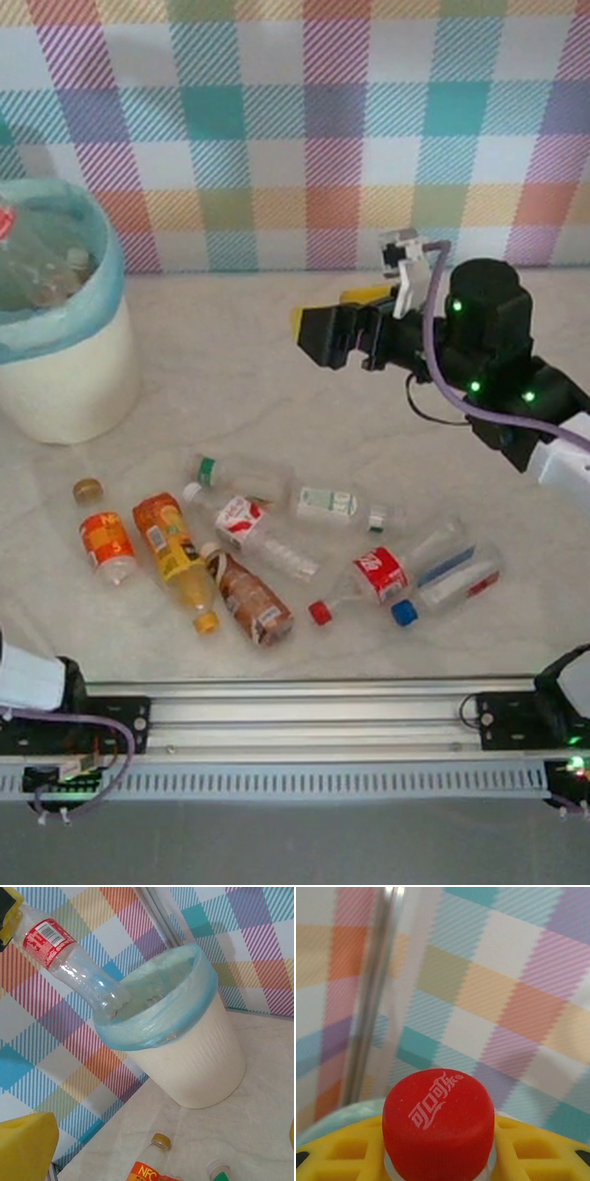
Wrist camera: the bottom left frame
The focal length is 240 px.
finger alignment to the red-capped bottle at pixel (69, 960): left: 14.7 centimetres, then up: 1.7 centimetres
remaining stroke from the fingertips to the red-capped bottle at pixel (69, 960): 28.4 centimetres
